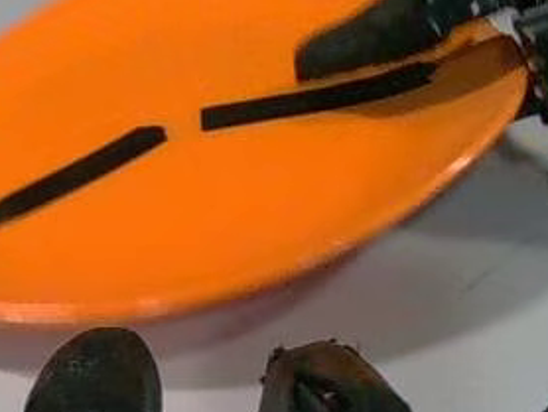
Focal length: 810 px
| closer: the spot at pixel (487, 383) or the spot at pixel (312, 73) | the spot at pixel (487, 383) |
| deeper of the spot at pixel (213, 101) and the spot at pixel (95, 235) | the spot at pixel (213, 101) |
| the spot at pixel (48, 176) distance to camera | 285 millimeters |
| camera-to-spot at pixel (288, 401) distance | 84 millimeters |
| spatial distance the spot at pixel (288, 401) to the spot at pixel (312, 73) | 229 millimeters |
